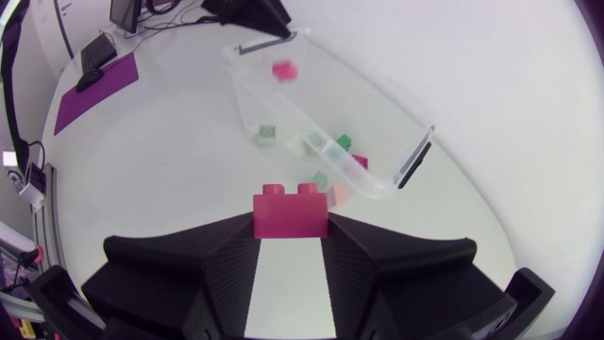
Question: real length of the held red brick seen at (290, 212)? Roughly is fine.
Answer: My estimate is 3 centimeters.

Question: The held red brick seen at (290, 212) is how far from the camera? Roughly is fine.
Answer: Around 9 centimeters.

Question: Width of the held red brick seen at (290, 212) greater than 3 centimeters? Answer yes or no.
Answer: no

